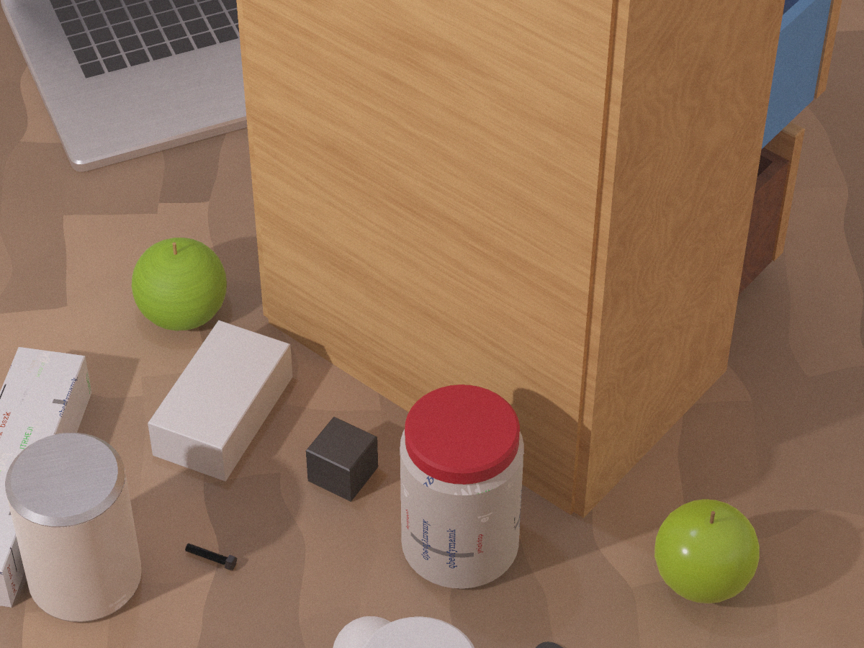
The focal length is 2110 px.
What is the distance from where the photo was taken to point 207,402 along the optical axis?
4.736 feet

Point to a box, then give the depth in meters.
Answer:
(221, 400), 1.444 meters

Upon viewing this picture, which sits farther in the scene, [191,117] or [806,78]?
[191,117]

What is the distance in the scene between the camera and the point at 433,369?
1430 millimetres

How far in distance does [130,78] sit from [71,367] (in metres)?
0.336

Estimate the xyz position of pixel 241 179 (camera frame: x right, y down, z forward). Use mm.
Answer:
(-148, -112, 1644)

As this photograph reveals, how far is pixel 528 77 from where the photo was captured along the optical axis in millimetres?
1181

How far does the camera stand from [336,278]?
4.732 feet

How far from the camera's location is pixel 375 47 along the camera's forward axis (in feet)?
4.127

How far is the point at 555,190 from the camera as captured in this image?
1.225m

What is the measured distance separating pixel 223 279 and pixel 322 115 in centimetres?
22.0

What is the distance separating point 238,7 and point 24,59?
455mm

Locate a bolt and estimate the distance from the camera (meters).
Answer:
(212, 556), 1.393 meters

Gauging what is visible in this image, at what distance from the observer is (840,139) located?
1.676 meters

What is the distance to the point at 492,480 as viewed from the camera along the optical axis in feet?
4.287

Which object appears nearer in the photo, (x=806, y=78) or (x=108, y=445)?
(x=108, y=445)

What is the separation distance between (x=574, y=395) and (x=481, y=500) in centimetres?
9.1

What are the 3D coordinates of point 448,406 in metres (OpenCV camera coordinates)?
(0.010, 0.052, 1.326)

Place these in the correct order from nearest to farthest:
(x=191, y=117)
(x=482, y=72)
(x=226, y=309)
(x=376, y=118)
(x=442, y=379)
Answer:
(x=482, y=72) < (x=376, y=118) < (x=442, y=379) < (x=226, y=309) < (x=191, y=117)
